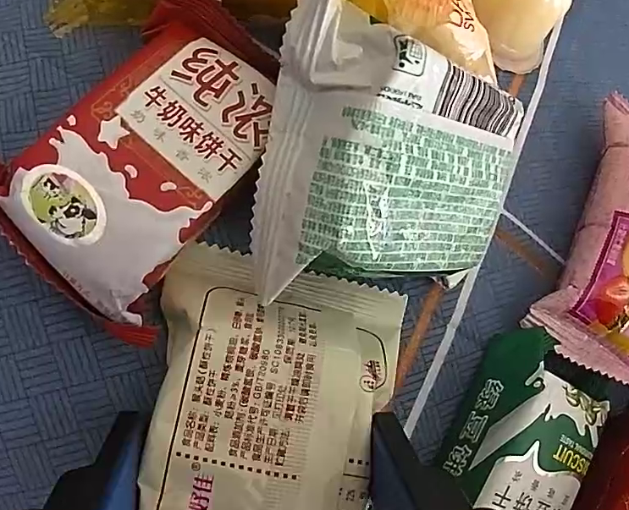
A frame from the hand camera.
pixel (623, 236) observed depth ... 15 cm.
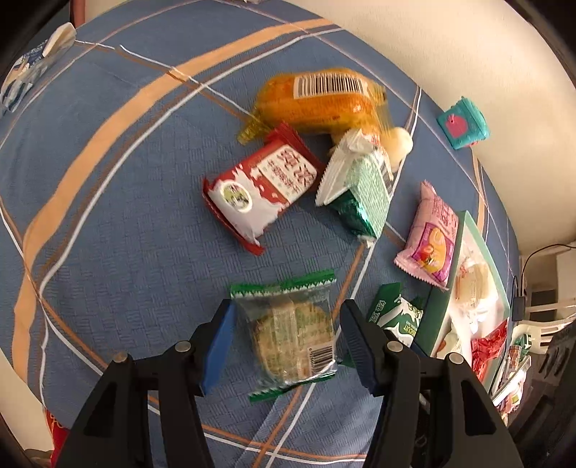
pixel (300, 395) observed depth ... 13 cm.
